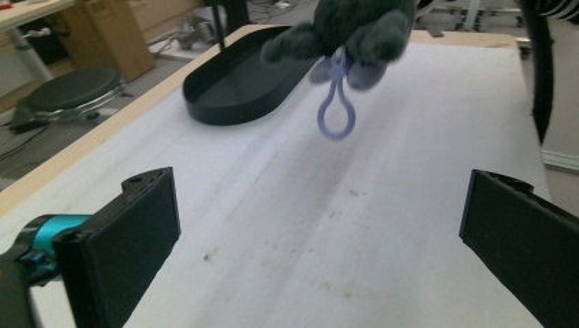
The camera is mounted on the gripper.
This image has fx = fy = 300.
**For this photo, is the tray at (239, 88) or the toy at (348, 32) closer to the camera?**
The toy

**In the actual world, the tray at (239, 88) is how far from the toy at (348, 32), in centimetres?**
Around 33.1 cm

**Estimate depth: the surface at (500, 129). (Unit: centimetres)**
Around 33.5 cm

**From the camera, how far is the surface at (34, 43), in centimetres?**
Around 199.8 cm

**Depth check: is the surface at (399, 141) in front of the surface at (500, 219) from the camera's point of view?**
Nope

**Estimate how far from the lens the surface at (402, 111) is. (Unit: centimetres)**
Around 38.0 cm

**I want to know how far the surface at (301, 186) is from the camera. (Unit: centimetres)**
Around 30.2 cm

